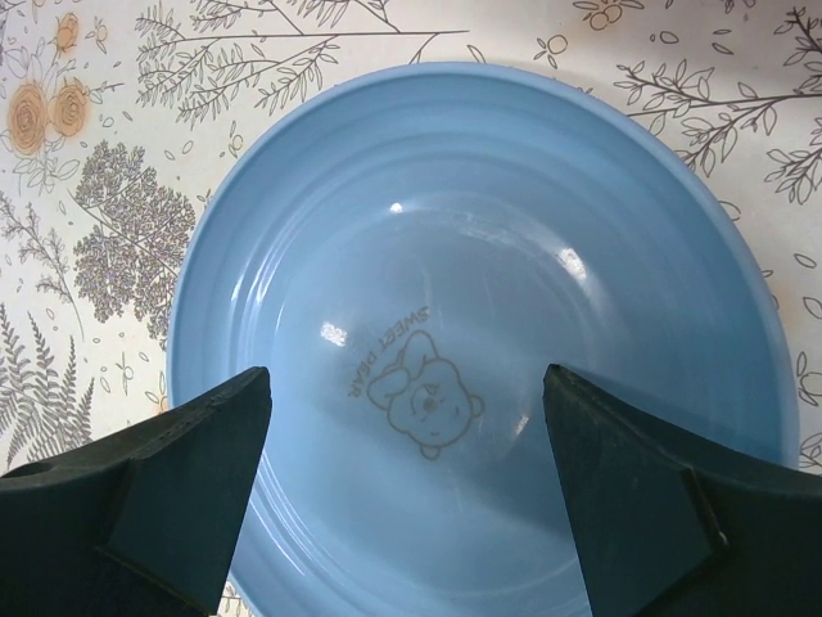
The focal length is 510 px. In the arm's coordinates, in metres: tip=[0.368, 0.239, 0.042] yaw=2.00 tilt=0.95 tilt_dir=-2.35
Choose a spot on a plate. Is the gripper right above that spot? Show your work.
Plate: at (475, 334)
Going straight down, the gripper lands at: (438, 370)
Offset right in the picture ≈ 0.012 m
Offset up in the picture ≈ 0.012 m
Picture right, in the arm's axes = (cos(yaw), sin(yaw)) = (cos(2.00), sin(2.00)) = (-0.416, 0.909)
Picture up, in the arm's axes = (-sin(yaw), cos(yaw)) = (-0.909, -0.416)
Move = offset right × picture right + offset up × picture up = 0.012 × (-0.416, 0.909) + 0.012 × (-0.909, -0.416) = (-0.016, 0.006) m
Goal = tip + move = (0.368, 0.239) + (-0.016, 0.006) = (0.352, 0.245) m
Distance to move = √((-0.016)² + 0.006²) = 0.017 m
Lined up (within 0.02 m)? 0.017 < 0.02, so yes
